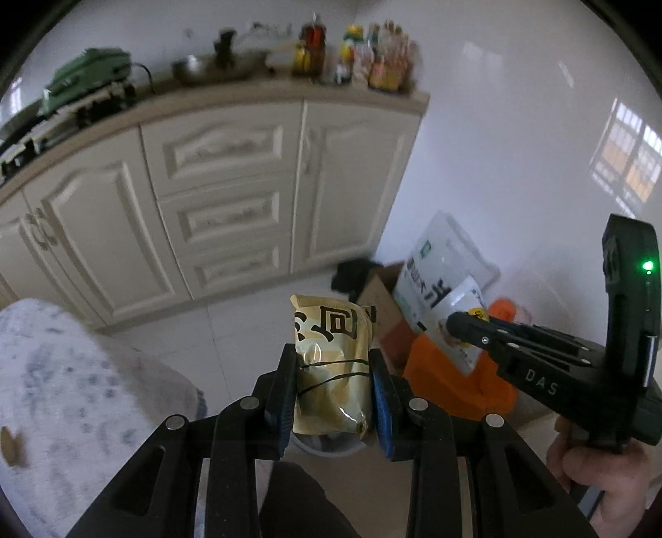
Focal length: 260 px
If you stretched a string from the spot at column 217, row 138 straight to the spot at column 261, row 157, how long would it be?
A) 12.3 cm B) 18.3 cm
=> A
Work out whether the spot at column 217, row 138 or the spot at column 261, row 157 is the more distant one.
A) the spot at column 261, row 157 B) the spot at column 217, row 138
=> A
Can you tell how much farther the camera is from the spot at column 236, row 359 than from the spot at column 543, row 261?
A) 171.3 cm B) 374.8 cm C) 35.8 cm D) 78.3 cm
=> C
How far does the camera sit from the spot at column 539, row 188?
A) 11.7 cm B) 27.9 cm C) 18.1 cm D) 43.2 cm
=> D
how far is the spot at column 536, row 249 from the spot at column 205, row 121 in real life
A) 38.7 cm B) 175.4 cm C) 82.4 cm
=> C
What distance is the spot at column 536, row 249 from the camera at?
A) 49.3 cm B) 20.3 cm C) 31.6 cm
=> A
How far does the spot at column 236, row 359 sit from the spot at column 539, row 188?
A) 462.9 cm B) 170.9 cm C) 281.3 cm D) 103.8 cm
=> D
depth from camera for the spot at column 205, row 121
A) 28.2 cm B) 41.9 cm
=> B
